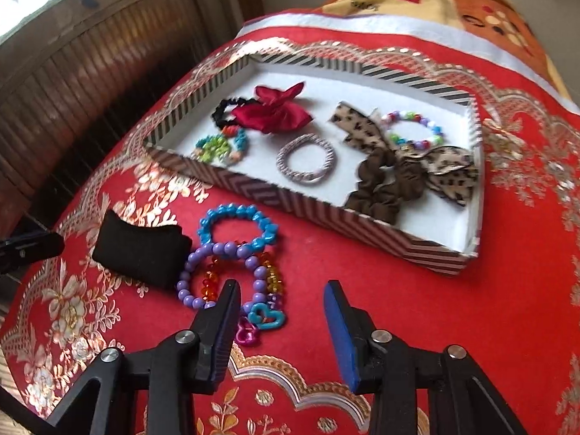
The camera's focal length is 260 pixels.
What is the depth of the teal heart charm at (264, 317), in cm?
17.1
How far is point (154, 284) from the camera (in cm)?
18.0
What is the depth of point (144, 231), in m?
0.19
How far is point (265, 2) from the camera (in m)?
0.60
